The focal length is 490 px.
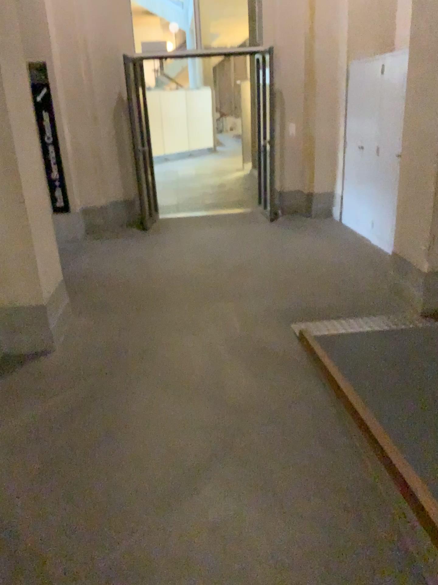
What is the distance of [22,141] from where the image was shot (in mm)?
2996

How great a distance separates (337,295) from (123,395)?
210 centimetres

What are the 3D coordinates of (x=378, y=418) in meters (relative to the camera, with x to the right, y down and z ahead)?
(0.77, 0.63, 2.34)

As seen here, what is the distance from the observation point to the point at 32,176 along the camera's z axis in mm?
3156

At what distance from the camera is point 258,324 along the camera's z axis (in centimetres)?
371

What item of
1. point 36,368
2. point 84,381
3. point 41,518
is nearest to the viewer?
point 41,518

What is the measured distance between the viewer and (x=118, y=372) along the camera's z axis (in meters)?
3.13

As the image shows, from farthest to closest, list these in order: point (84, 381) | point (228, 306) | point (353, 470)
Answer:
1. point (228, 306)
2. point (84, 381)
3. point (353, 470)

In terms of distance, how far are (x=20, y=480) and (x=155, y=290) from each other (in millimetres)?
2444

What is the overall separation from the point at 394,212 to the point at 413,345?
46.5 inches

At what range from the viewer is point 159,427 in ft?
8.38

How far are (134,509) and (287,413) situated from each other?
0.95 m

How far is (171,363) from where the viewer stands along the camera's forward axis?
10.5ft

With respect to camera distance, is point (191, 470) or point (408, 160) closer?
point (191, 470)

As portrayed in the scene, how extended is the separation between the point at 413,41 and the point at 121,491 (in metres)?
3.37

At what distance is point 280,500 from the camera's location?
6.71 ft

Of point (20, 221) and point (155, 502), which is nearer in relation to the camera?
point (155, 502)

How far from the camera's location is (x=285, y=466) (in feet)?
7.34

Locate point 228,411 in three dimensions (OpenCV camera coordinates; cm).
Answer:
(5, 68, 266)

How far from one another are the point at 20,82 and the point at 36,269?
116cm

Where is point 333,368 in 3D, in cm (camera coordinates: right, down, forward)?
(65, 46, 276)

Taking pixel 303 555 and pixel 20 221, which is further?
pixel 20 221

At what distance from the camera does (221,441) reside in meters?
2.43
